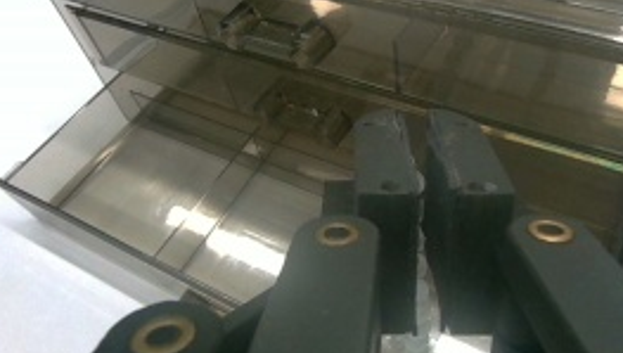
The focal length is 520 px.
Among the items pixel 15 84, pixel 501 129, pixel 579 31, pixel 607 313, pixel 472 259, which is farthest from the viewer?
pixel 15 84

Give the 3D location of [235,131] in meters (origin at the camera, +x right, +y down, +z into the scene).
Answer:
(-0.034, -0.021, 0.247)

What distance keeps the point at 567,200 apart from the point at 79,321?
0.177m

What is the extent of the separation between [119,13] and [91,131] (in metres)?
0.066

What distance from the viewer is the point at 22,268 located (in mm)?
224

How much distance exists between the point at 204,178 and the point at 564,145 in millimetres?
156

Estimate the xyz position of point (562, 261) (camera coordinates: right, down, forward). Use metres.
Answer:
(0.033, 0.011, 0.064)

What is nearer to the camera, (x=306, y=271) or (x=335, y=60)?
(x=306, y=271)

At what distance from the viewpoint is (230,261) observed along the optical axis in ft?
0.676

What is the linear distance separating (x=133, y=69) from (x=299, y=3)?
0.107m

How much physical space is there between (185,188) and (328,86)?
100mm

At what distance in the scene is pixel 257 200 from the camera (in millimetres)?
222

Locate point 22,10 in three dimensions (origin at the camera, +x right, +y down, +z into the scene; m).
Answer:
(-0.189, -0.110, 0.361)

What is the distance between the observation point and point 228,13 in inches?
6.34

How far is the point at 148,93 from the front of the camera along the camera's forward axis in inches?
9.91

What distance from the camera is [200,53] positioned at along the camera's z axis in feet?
0.613

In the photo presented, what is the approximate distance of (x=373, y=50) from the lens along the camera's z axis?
0.140m

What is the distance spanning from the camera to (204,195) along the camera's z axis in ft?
0.752

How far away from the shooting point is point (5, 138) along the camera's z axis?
27.8cm

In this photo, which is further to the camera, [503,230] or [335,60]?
[335,60]

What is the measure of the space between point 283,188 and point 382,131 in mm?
130

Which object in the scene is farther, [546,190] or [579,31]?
[546,190]

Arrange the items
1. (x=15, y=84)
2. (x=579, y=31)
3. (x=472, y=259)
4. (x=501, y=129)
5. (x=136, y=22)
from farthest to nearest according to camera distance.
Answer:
(x=15, y=84), (x=136, y=22), (x=501, y=129), (x=579, y=31), (x=472, y=259)
